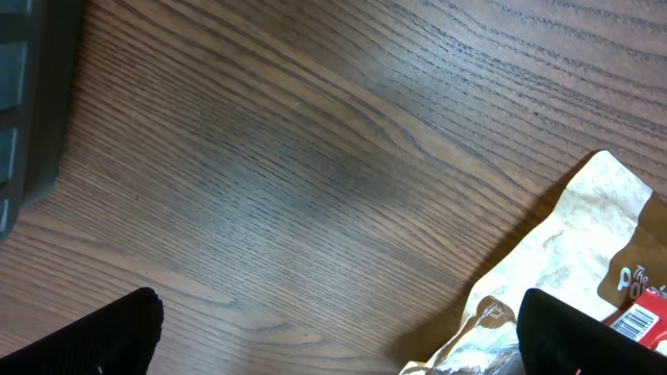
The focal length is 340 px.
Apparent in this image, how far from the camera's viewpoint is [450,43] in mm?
163

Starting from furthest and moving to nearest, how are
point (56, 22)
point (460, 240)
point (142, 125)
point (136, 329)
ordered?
point (460, 240), point (142, 125), point (56, 22), point (136, 329)

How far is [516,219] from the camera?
199 millimetres

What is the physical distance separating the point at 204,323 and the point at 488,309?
0.20 m

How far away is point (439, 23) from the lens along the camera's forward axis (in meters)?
0.16

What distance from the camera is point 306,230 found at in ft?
0.68

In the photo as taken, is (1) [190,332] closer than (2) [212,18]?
No

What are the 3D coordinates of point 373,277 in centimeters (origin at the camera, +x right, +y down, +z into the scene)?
(2.5, 5.8, 22.0)

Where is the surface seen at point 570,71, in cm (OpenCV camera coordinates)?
(11.6, -5.8, 16.5)

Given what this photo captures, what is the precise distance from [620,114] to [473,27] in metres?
0.09

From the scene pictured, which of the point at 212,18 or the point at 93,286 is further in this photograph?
the point at 93,286

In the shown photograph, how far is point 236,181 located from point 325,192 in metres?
0.05

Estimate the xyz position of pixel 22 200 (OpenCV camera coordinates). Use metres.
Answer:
(-0.174, 0.007, 0.186)

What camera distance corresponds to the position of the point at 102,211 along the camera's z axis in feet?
0.69

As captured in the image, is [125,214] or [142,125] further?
[125,214]

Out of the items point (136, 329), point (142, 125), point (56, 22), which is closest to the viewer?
point (136, 329)

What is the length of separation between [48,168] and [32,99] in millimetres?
65

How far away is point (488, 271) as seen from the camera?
0.21 m

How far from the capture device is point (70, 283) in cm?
23.5

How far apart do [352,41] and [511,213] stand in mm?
132

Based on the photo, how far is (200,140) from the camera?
18.7cm

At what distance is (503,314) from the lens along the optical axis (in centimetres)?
21.1

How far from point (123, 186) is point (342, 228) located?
0.439 ft
